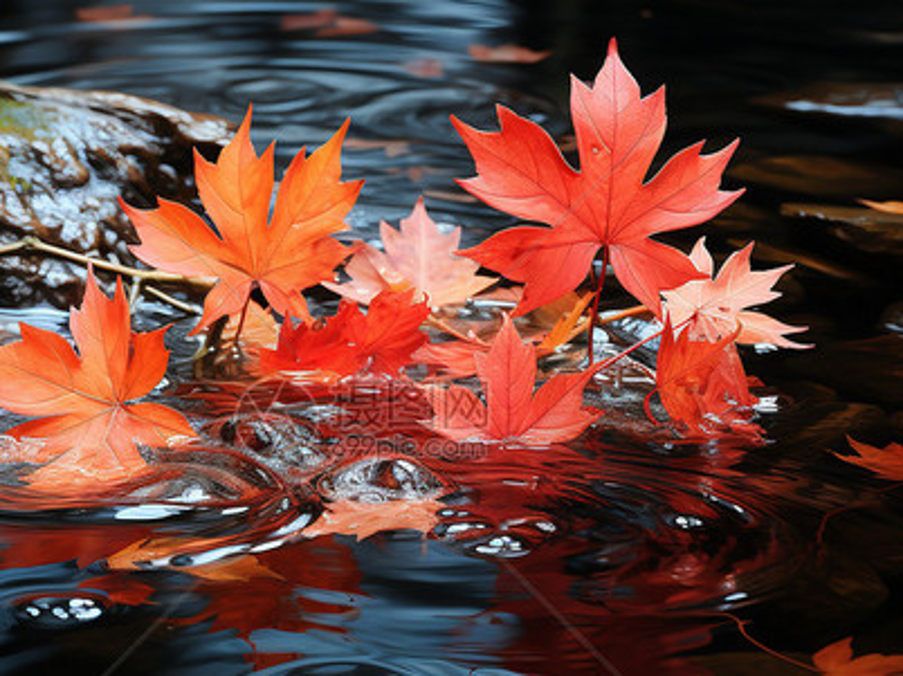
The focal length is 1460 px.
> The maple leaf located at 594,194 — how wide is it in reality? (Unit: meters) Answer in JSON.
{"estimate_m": 0.089}
